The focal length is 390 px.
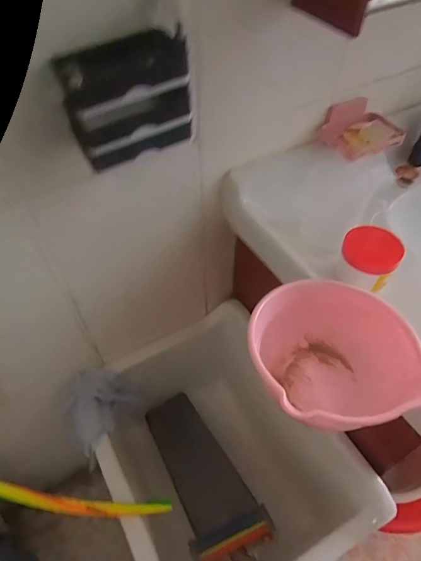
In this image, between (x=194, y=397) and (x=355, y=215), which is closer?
(x=355, y=215)

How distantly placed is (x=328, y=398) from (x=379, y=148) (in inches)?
17.43

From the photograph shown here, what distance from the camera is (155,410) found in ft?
3.115

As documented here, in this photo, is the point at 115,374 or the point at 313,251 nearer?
the point at 313,251

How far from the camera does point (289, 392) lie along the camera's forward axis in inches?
17.40

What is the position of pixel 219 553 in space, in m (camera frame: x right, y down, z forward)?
(0.013, 0.414, 0.595)

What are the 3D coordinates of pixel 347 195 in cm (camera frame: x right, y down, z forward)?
(22.8, -14.2, 65.5)

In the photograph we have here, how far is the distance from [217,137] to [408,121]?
0.398 meters

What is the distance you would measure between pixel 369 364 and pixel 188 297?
0.484m

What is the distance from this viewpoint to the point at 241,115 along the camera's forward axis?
2.046ft

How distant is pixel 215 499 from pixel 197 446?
0.410 ft

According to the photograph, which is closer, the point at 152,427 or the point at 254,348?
the point at 254,348

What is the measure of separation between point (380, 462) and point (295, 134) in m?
0.566

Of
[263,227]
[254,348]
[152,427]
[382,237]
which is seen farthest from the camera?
[152,427]

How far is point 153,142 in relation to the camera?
44.4 cm

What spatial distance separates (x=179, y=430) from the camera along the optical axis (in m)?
0.850

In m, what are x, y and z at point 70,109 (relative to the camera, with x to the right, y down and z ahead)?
(-0.147, -0.179, 0.413)

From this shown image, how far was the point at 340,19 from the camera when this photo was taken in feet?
1.844

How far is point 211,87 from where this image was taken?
56.0 centimetres

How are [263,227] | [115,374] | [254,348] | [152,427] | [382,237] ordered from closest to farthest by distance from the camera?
[254,348]
[382,237]
[263,227]
[115,374]
[152,427]

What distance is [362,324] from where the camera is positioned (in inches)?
17.76

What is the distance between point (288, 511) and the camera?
2.730 feet

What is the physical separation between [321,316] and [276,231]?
196mm
